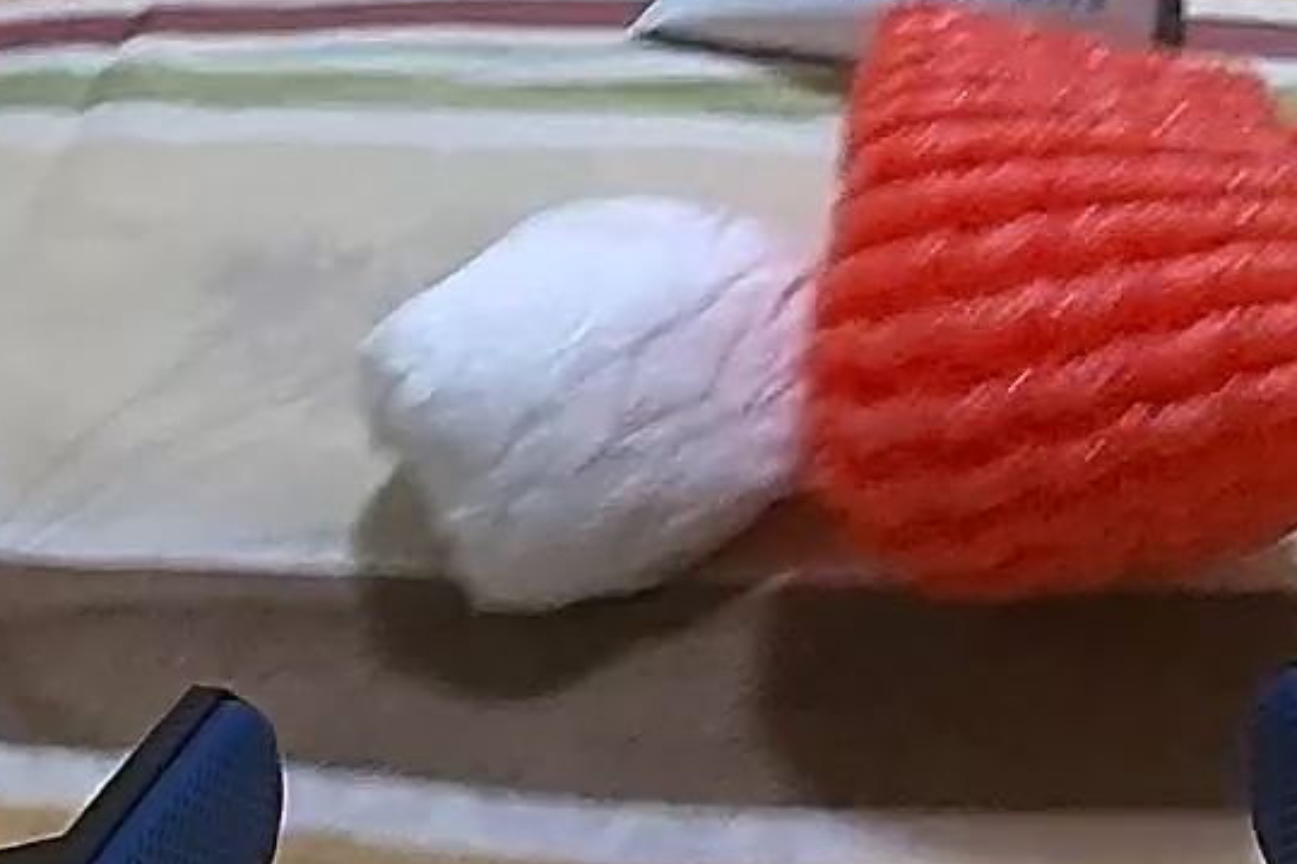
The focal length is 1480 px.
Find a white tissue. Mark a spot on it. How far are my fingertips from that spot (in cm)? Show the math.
Where the fingertips would meet: pixel (744, 696), depth ~ 13.1 cm
White tissue: pixel (585, 403), depth ~ 15.6 cm
Ahead = object depth - fingertip depth = 15.6 - 13.1 = 2.5 cm
Right of the fingertips ~ -1.7 cm
Down from the fingertips ~ -2.5 cm
Total distance = sqrt(ahead**2 + right**2 + down**2) = sqrt(2.5**2 + (-1.7)**2 + (-2.5)**2) = 3.9 cm
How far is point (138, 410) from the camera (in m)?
0.19
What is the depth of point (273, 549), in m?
0.17
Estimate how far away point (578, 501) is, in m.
0.15
